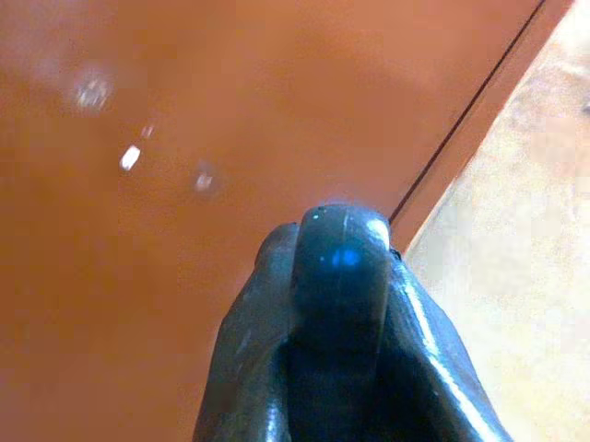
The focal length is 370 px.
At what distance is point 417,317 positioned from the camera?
0.208 feet

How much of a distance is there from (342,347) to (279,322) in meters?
0.010

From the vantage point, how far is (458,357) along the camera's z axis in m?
0.060

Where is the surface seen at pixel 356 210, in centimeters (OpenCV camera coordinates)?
(1.0, -0.1, 6.5)

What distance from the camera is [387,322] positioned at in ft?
0.208

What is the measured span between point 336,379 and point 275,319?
0.043 ft

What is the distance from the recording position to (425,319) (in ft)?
0.209

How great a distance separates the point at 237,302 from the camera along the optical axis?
7.1 centimetres

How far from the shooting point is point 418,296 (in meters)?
0.067

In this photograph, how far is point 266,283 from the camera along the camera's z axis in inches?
2.68

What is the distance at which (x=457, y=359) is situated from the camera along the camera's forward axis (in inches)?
2.35

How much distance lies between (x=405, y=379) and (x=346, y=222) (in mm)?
26

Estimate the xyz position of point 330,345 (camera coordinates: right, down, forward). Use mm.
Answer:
(5, 20, 58)

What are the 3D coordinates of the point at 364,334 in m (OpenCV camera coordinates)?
(0.011, 0.019, 0.060)

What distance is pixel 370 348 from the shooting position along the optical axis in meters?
0.060
